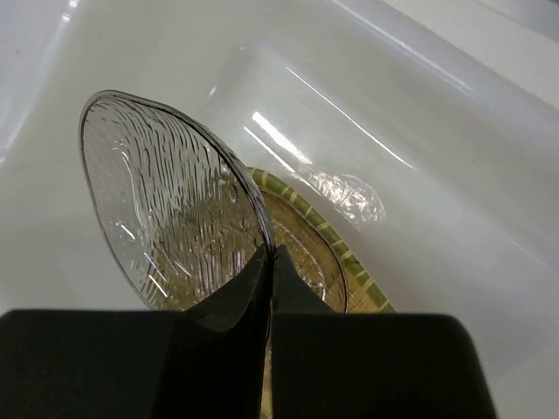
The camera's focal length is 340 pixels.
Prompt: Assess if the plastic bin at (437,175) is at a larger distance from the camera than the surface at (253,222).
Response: Yes

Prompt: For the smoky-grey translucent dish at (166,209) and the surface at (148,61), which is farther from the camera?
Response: surface at (148,61)

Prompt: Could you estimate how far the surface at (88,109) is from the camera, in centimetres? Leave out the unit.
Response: 17.4

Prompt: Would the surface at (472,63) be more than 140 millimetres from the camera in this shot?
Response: Yes

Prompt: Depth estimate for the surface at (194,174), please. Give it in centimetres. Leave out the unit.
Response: 15.7

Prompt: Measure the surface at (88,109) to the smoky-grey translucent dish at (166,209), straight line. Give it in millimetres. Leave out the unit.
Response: 66

